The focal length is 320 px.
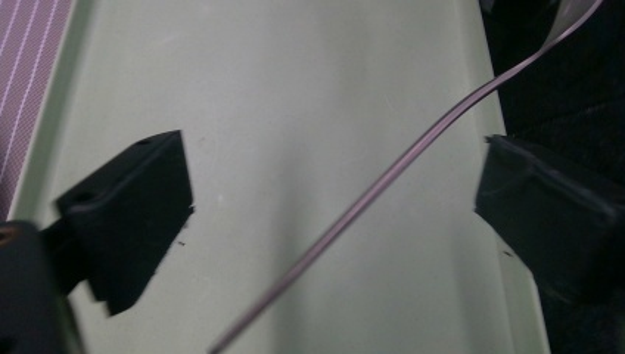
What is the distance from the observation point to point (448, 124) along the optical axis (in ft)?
0.646

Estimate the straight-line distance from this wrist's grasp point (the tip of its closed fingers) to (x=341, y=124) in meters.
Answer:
0.093

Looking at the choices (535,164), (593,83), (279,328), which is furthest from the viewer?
(593,83)

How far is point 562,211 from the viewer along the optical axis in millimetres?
62

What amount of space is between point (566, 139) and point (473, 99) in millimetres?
59

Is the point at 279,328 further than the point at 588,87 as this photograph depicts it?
No

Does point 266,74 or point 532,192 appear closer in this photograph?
point 532,192

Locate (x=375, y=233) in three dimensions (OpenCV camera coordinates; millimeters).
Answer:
(34, 31, 176)

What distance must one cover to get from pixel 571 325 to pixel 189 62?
0.292 metres

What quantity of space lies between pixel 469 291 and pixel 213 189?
0.149 metres

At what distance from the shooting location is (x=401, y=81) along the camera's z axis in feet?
0.674

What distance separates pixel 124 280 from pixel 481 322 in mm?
166

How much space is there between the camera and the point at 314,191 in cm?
18.2

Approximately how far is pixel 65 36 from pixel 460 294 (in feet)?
0.911

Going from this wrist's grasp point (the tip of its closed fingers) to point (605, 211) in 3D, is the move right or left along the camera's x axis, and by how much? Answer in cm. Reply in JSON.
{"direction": "right", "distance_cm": 4.6}

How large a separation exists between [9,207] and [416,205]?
0.750ft

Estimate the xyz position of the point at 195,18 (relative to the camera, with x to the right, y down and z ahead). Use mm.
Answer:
(-80, -109, 217)

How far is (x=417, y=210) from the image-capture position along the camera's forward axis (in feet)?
0.590

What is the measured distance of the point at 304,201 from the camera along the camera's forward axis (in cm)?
18.1

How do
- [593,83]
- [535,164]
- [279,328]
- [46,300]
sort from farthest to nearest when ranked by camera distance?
1. [593,83]
2. [279,328]
3. [535,164]
4. [46,300]

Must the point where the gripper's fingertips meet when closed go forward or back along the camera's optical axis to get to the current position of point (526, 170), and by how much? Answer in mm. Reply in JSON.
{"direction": "back", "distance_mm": 38}

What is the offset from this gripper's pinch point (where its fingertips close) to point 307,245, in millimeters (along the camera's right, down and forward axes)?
(-8, 42, 65)

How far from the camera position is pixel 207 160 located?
0.187 m

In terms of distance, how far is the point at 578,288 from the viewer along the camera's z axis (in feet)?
0.195

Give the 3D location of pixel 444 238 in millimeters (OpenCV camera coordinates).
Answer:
(72, 33, 175)

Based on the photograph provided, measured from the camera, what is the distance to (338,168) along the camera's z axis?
0.613 feet

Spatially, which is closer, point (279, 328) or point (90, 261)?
point (90, 261)
